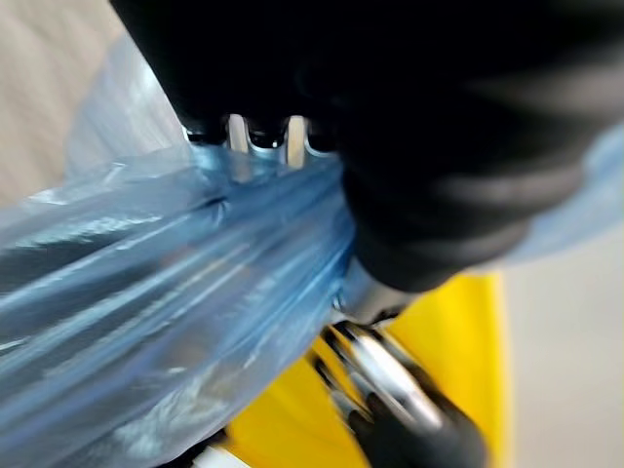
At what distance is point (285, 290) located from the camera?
11.9 centimetres

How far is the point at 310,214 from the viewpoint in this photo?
0.121 meters

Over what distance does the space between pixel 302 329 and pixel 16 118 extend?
0.561m

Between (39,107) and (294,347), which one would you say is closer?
(294,347)

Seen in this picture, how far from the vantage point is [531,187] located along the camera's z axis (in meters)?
0.054

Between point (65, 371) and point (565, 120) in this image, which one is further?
point (65, 371)

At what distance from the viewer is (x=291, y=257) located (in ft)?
0.396

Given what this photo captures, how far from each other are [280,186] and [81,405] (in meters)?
0.106

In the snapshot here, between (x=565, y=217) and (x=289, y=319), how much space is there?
21.2 centimetres

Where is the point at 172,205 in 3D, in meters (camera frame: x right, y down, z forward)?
(-0.065, -0.021, 0.135)

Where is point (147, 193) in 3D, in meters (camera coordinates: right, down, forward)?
(-0.079, -0.027, 0.141)

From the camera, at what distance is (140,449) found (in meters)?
0.118

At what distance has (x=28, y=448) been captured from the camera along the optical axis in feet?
0.333

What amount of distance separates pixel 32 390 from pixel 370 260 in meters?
0.124

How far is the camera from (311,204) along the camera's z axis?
0.122 m

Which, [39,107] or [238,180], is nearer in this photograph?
[238,180]

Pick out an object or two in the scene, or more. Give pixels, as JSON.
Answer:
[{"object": "blue film", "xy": [147, 323]}]

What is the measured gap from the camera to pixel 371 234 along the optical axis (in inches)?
2.70
